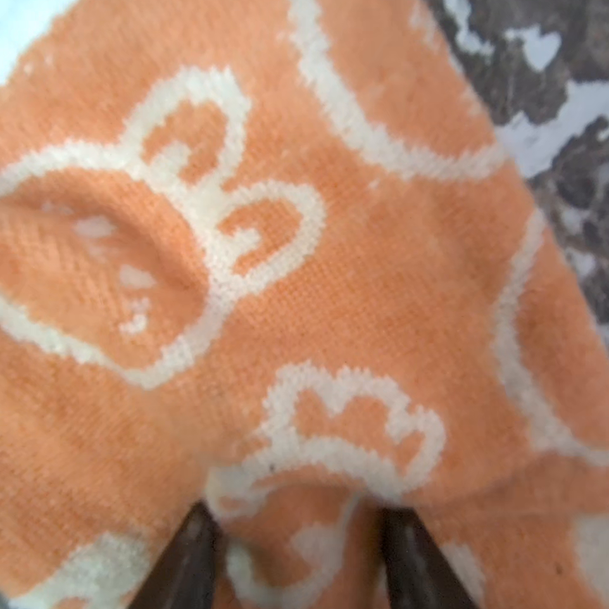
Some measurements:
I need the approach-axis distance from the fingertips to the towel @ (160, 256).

About 1.2 centimetres along the axis.

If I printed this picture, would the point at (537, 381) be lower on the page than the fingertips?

No.

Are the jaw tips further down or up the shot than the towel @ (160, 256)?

In the shot, the jaw tips appear further down.

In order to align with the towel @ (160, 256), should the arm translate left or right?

Left, I think.

